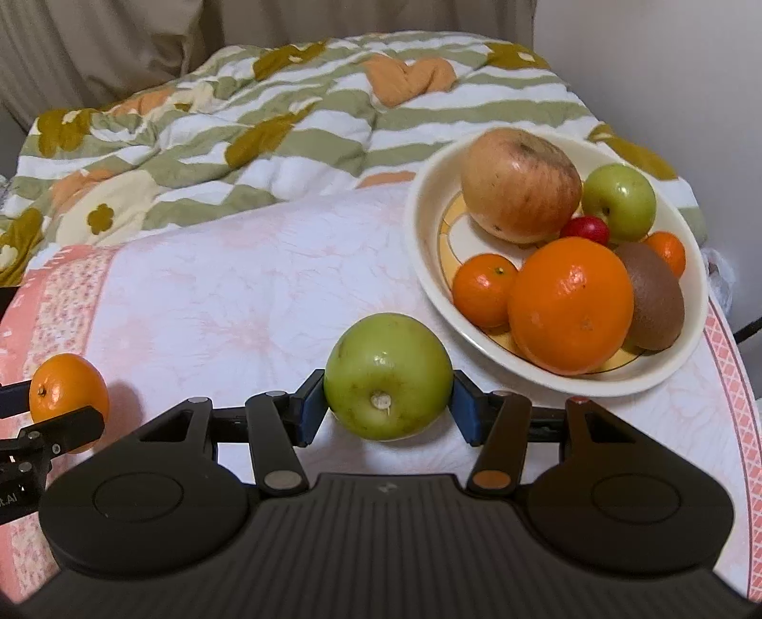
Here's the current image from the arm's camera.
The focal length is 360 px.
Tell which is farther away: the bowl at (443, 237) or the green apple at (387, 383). bowl
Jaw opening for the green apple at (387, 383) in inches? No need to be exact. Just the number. 2
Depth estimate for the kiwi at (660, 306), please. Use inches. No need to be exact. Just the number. 6
